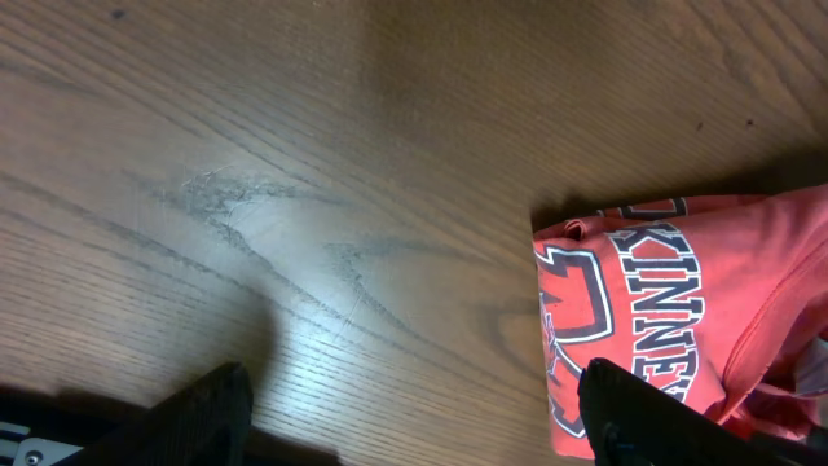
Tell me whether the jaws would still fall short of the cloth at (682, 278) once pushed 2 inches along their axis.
Yes

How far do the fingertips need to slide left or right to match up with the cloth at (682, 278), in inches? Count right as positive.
6.0

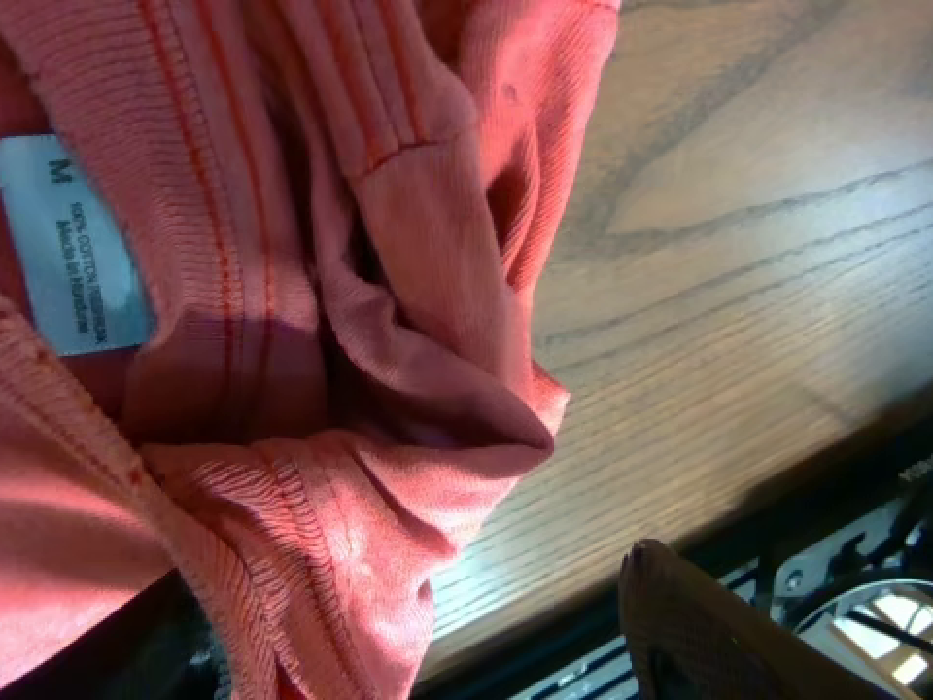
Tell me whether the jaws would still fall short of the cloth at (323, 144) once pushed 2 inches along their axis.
No

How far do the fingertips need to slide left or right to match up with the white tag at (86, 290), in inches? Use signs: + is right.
-2.1

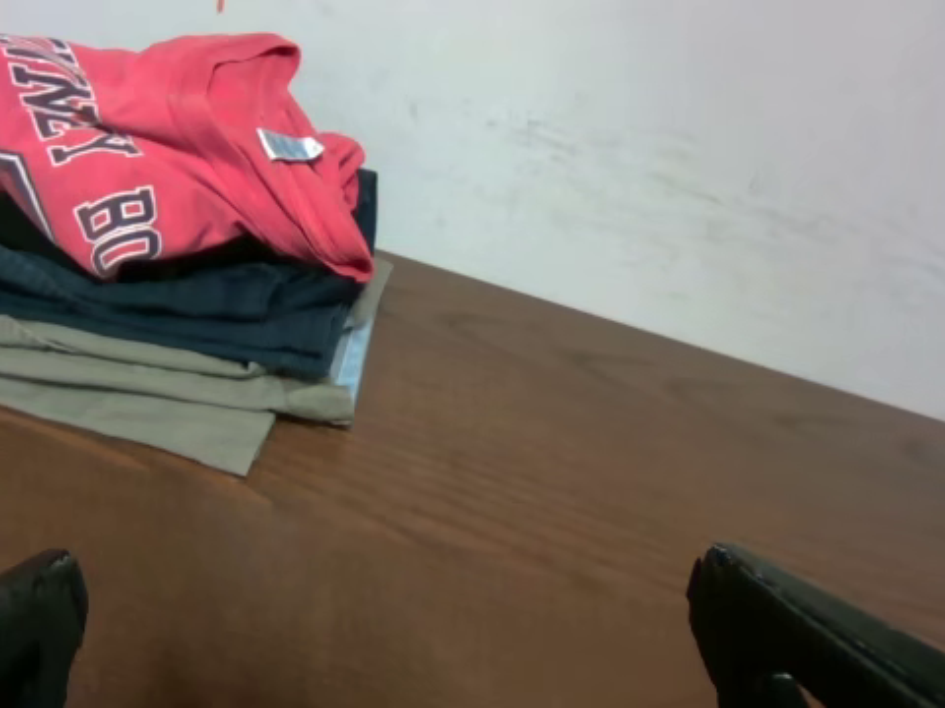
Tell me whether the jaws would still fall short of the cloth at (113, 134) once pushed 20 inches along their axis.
No

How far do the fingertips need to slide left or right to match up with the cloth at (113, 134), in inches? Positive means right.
-6.0

